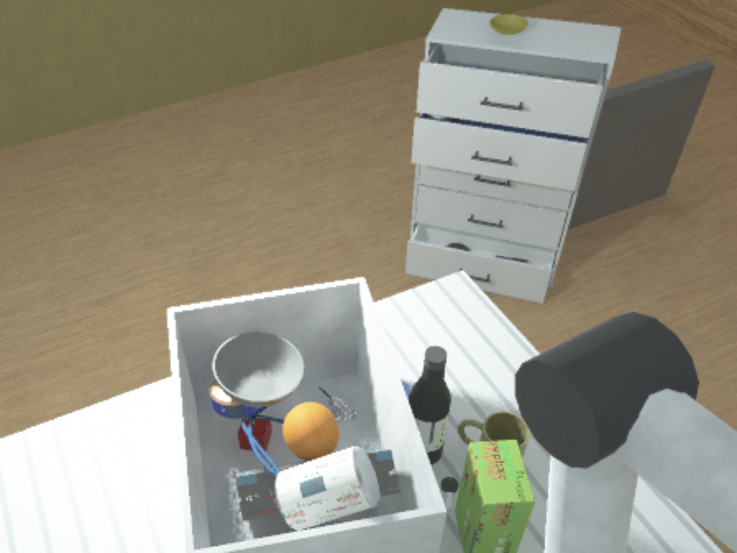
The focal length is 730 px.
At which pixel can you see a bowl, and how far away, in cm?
[258,368], 110.1 cm

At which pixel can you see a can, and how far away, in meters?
(327, 488), 0.843 meters

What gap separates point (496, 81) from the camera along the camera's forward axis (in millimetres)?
2107

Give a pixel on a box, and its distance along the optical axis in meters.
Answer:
(493, 504), 0.894 meters

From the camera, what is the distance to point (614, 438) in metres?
0.57

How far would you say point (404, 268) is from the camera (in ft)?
9.04

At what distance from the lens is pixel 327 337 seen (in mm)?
1179

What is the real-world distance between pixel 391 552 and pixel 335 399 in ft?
1.15

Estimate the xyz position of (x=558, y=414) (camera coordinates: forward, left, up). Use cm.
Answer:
(59.1, -14.8, -10.9)

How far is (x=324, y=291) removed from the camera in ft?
3.63

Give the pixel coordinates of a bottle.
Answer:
[432, 402]

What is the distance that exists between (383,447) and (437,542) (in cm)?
25.5

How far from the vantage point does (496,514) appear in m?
0.91

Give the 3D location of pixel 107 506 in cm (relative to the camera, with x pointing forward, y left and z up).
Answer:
(106.1, 39.7, -35.0)

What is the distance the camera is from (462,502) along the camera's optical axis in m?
1.02

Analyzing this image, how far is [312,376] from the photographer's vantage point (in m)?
1.24
